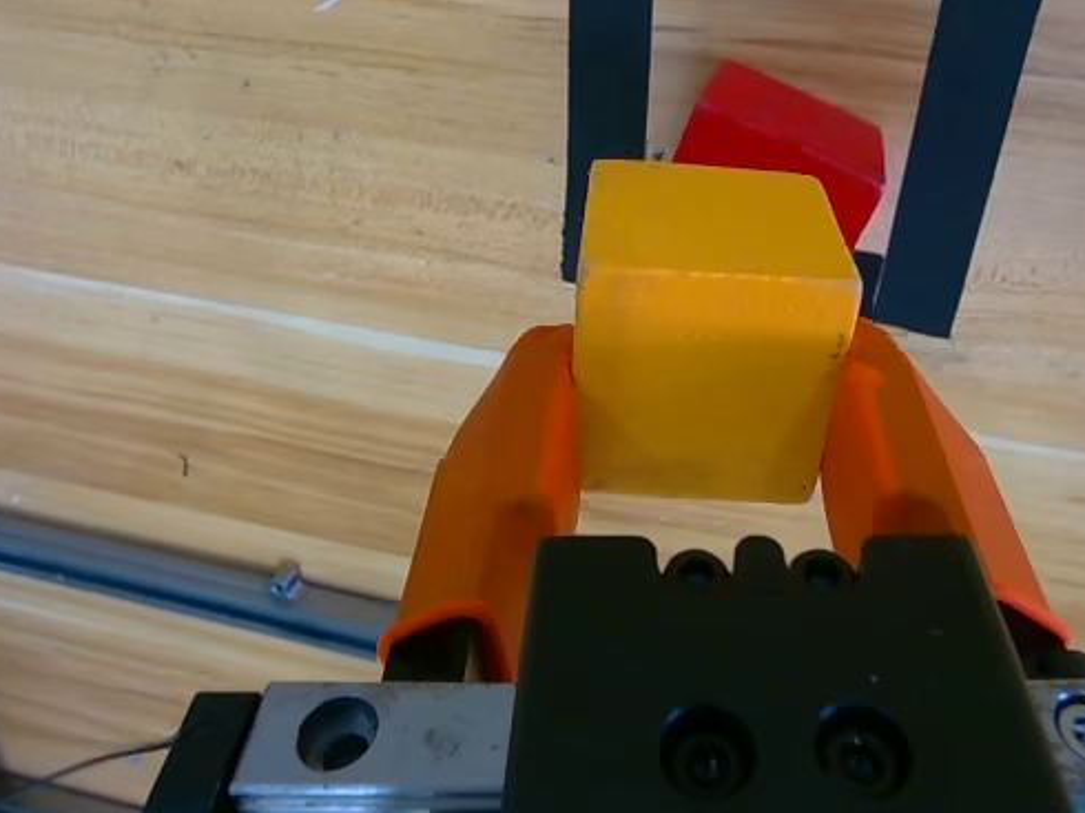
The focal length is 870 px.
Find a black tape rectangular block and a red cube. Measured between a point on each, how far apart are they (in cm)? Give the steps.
Black tape rectangular block: pixel (612, 63), depth ≈ 20.4 cm
Red cube: pixel (782, 142), depth ≈ 16.4 cm
Offset across the image ≈ 4.3 cm
Depth offset = 20.4 − 16.4 = 4.0 cm
Total distance = √(offset across the image² + depth offset²) = √(4.3² + 4.0²) = 5.9 cm
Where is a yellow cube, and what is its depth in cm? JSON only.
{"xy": [709, 333], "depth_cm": 12.1}
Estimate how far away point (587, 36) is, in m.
0.20
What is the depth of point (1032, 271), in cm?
20.7
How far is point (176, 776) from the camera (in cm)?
7.4
